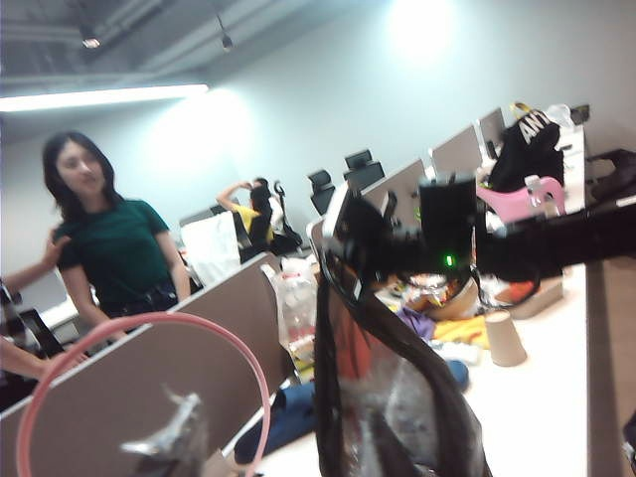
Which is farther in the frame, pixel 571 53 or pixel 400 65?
pixel 400 65

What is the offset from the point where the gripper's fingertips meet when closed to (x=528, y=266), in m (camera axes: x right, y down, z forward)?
(0.220, -0.010, 0.377)

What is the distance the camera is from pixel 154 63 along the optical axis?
16.522 ft

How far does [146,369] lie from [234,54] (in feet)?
16.835

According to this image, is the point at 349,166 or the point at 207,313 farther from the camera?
the point at 349,166

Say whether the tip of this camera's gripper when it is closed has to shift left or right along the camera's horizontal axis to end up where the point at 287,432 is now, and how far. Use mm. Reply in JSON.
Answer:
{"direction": "left", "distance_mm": 71}

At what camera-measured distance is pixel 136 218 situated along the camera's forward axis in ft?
5.822

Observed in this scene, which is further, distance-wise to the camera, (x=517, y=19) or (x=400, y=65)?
(x=400, y=65)

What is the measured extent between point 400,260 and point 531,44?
411.0cm

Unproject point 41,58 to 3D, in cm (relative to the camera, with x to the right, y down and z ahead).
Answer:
(-290.0, -185.0, 459.5)

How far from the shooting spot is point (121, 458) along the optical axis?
2.574 feet

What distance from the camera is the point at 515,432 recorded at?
0.756 metres

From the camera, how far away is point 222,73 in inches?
215.39

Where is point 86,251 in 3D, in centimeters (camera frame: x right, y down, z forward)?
(-87.2, 4.4, 165.2)

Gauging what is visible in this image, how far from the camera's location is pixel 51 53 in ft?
15.528

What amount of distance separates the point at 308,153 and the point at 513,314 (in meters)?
4.341

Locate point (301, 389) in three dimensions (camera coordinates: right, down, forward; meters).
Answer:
(-0.054, 0.327, 0.990)

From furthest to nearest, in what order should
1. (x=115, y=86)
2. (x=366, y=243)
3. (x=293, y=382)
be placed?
1. (x=115, y=86)
2. (x=293, y=382)
3. (x=366, y=243)

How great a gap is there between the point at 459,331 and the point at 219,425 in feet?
1.921

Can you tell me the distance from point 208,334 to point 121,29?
488.1 cm

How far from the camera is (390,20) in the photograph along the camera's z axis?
440.4 cm

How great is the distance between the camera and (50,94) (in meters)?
4.333

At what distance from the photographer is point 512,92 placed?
406.5 cm

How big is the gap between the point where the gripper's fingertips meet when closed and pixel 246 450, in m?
0.957

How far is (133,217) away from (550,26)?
3.712m

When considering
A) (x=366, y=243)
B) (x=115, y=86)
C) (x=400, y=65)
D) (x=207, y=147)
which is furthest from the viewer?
(x=207, y=147)

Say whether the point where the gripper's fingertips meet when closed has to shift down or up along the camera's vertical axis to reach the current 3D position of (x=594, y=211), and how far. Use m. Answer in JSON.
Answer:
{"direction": "up", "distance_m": 0.067}
